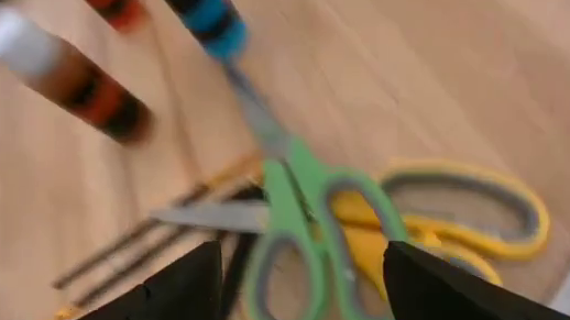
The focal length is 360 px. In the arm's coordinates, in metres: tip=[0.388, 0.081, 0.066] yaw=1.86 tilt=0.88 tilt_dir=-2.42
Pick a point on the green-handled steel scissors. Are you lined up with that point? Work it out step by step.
Green-handled steel scissors: at (298, 241)
Where the gripper would land, going straight down: (349, 282)
Offset right in the image ≈ -0.020 m
Offset up in the image ≈ 0.020 m
Image right, in the arm's axes = (cos(yaw), sin(yaw)) = (cos(1.86), sin(1.86)) = (-0.285, 0.958)
Image up, in the arm's axes = (-sin(yaw), cos(yaw)) = (-0.958, -0.285)
Move = offset right · image right + offset up · image up = -0.020 · (-0.285, 0.958) + 0.020 · (-0.958, -0.285) = (-0.013, -0.025) m
Target = tip + move = (0.388, 0.081) + (-0.013, -0.025) = (0.375, 0.056) m
Length of the move = √((-0.013)² + (-0.025)²) = 0.028 m
Lined up (within 0.02 m)? 0.028 ≥ 0.02, so no
